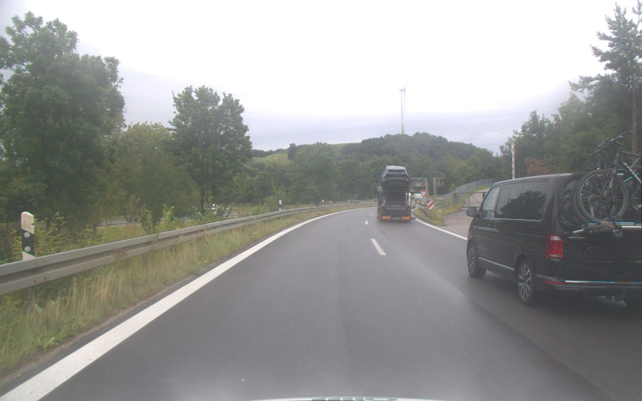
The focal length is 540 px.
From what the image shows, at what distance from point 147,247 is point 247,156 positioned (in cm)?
2969

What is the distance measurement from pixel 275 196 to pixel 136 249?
2358cm

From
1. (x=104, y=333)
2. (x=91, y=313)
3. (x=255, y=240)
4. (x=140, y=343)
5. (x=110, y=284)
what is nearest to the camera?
(x=140, y=343)

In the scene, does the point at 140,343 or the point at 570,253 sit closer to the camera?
the point at 140,343

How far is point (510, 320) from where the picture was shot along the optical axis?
6.89 m

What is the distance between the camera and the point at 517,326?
21.9 ft

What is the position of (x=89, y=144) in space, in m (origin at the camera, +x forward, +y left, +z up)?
(29.30, 12.87, 2.71)

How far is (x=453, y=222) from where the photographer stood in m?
38.4

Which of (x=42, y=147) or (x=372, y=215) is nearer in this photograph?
(x=42, y=147)

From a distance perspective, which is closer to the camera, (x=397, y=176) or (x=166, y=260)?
(x=166, y=260)

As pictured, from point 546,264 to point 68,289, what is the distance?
6.13 m

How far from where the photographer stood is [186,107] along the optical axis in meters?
37.0

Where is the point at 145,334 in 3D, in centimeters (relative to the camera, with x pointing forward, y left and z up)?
(607, 202, -147)

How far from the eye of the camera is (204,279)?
10.0 metres

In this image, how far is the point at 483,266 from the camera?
1045 centimetres

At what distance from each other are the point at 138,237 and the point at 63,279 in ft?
10.9

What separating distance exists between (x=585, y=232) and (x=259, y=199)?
24.1 m

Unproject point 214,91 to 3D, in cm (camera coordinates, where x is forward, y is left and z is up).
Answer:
(3713, 766, 692)

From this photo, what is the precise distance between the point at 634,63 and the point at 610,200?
23987 millimetres

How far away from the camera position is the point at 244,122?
122 ft

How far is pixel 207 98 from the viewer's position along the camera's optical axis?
3633cm

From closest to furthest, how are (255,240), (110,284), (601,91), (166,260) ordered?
(110,284) < (166,260) < (255,240) < (601,91)

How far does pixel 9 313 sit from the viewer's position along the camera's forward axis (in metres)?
5.62
